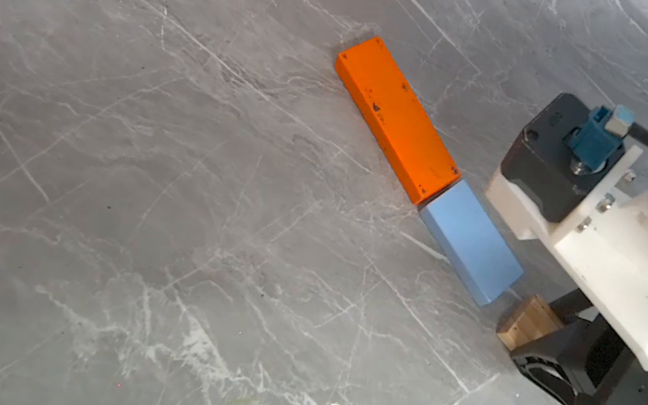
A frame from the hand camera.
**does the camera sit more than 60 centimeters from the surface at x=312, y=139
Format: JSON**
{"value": false}

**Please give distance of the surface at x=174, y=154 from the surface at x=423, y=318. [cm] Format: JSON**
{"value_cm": 14.7}

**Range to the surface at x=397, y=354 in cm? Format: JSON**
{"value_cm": 26.3}

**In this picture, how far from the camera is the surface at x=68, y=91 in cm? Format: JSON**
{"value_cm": 27.8}

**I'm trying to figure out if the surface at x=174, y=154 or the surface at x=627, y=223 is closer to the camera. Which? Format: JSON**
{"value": "surface at x=627, y=223"}

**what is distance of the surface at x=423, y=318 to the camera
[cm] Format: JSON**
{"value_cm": 27.0}

